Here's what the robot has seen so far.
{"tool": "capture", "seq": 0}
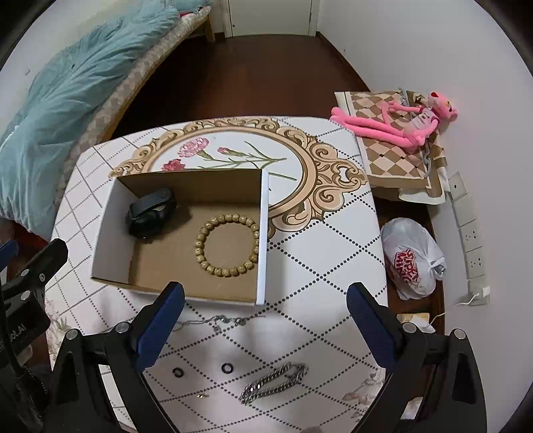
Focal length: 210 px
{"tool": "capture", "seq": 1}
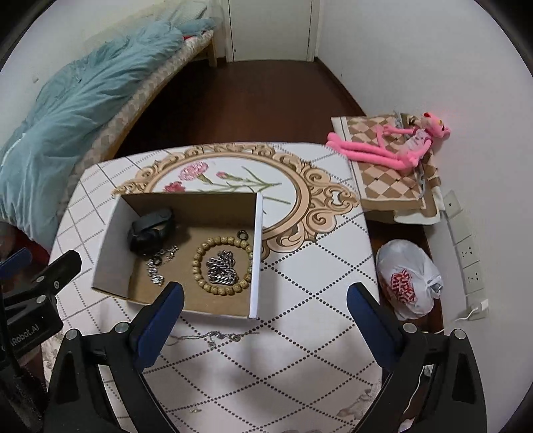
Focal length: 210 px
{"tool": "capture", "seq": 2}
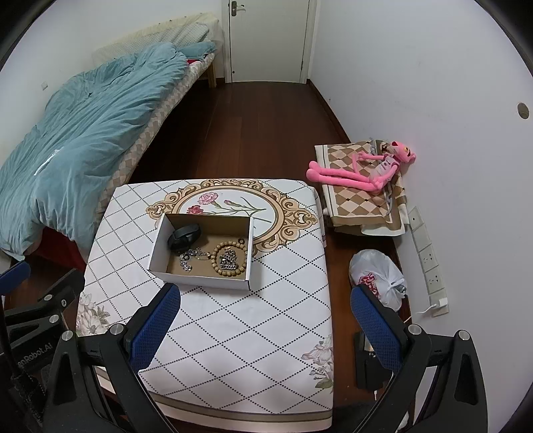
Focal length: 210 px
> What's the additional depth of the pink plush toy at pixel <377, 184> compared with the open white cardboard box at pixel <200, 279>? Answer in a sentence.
How much farther the pink plush toy at pixel <377, 184> is than the open white cardboard box at pixel <200, 279> from the camera: 35.5cm.
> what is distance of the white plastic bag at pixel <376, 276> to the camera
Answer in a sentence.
The picture puts the white plastic bag at pixel <376, 276> at a depth of 66.0cm.
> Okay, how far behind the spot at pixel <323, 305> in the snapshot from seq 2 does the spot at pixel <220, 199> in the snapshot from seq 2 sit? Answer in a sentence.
Seen from the camera, the spot at pixel <220, 199> in the snapshot from seq 2 lies further off than the spot at pixel <323, 305> in the snapshot from seq 2 by about 11.8cm.
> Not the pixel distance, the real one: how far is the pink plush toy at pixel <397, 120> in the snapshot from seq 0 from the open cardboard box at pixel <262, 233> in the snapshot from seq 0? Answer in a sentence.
Between the pink plush toy at pixel <397, 120> in the snapshot from seq 0 and the open cardboard box at pixel <262, 233> in the snapshot from seq 0, the distance is 79.8cm.
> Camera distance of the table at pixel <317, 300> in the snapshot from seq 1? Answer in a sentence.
The estimated depth of the table at pixel <317, 300> in the snapshot from seq 1 from the camera is 21.8cm.
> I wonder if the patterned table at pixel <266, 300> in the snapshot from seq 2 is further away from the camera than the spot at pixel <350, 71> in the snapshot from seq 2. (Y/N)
N
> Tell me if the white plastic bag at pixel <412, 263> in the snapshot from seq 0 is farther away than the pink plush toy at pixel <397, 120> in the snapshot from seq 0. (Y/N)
N
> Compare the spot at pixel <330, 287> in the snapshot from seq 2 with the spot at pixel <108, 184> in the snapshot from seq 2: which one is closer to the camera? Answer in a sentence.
Of the two, the spot at pixel <330, 287> in the snapshot from seq 2 and the spot at pixel <108, 184> in the snapshot from seq 2, the one nearest the camera is the spot at pixel <108, 184> in the snapshot from seq 2.
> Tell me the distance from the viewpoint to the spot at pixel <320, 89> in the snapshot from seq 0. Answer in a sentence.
The camera's distance to the spot at pixel <320, 89> in the snapshot from seq 0 comes out to 100.5cm.
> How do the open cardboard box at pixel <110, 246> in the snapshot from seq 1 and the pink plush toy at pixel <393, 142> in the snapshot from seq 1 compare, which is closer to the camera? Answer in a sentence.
Of the open cardboard box at pixel <110, 246> in the snapshot from seq 1 and the pink plush toy at pixel <393, 142> in the snapshot from seq 1, the camera is closer to the open cardboard box.
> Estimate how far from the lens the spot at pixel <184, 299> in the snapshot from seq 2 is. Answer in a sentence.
The estimated depth of the spot at pixel <184, 299> in the snapshot from seq 2 from the camera is 35.1cm.
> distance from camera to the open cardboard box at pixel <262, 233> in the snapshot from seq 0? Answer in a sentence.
Measured from the camera, the open cardboard box at pixel <262, 233> in the snapshot from seq 0 is 16.0cm away.
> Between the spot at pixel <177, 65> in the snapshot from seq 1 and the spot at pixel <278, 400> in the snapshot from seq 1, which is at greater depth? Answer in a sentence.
Between the spot at pixel <177, 65> in the snapshot from seq 1 and the spot at pixel <278, 400> in the snapshot from seq 1, the one lying at greater depth is the spot at pixel <177, 65> in the snapshot from seq 1.
